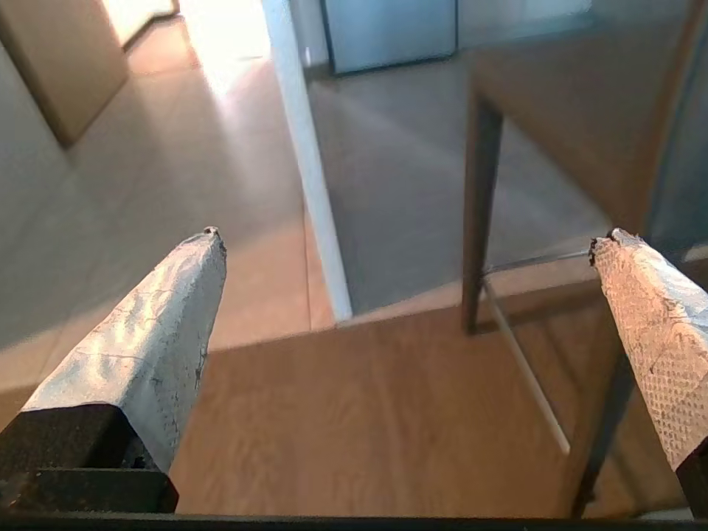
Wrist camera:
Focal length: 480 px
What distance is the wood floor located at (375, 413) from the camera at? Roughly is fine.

about 3 feet

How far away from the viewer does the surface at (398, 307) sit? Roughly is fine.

about 4 feet

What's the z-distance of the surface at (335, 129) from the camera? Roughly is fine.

about 6 feet

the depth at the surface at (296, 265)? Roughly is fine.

about 4 feet

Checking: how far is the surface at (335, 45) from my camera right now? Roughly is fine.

about 7 feet

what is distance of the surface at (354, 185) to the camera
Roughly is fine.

about 5 feet

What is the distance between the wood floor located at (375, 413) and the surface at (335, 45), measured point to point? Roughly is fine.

about 6 feet

